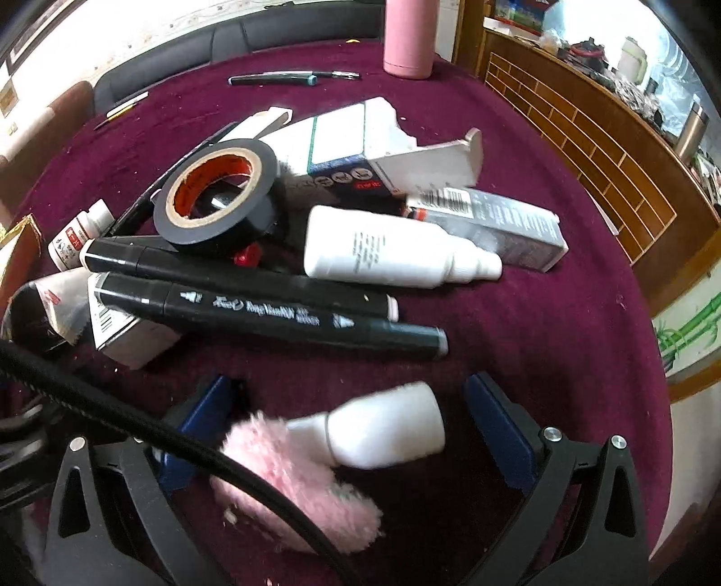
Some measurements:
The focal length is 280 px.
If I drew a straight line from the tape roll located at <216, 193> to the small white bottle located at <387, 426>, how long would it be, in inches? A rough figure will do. 5 inches
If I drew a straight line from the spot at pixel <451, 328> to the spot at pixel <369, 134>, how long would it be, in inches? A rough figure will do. 4 inches
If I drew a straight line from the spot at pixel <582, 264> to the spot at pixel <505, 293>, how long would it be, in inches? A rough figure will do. 3 inches
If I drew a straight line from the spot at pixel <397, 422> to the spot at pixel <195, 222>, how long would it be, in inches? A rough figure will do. 4 inches
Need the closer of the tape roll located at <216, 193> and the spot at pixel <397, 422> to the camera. the spot at pixel <397, 422>
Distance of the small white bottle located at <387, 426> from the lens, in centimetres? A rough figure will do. 8 centimetres
